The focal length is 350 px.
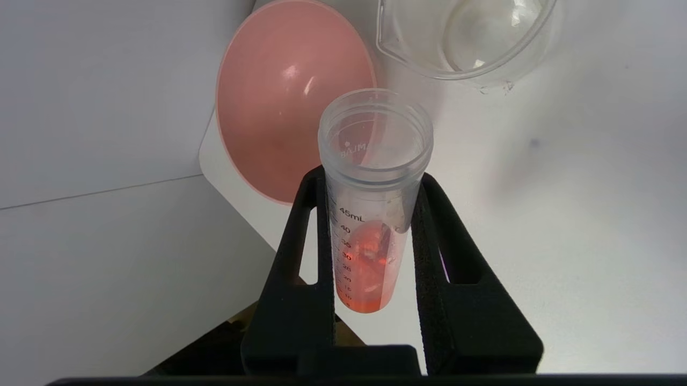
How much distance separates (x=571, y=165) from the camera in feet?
0.78

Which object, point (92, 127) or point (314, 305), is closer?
point (314, 305)

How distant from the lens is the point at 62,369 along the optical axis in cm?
43.9

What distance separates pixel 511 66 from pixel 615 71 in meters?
0.06

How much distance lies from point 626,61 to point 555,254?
13.5 cm

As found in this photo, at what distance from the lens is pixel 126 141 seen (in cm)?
33.2

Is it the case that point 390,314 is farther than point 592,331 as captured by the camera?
Yes

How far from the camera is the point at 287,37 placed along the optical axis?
0.28 meters

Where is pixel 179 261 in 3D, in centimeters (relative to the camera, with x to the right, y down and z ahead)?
(-24.1, 10.7, 51.8)

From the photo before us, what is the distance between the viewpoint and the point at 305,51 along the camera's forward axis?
0.29 metres

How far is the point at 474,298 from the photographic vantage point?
0.242ft

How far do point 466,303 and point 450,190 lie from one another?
221 millimetres

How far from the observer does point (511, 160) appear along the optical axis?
256 mm

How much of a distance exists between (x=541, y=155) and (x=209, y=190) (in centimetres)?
39.6

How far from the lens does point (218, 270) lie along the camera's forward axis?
2.067 ft

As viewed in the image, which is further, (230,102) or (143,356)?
(143,356)

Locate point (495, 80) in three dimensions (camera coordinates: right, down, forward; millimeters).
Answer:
(113, -80, 250)

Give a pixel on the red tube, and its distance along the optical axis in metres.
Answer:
[370, 214], 0.111 metres
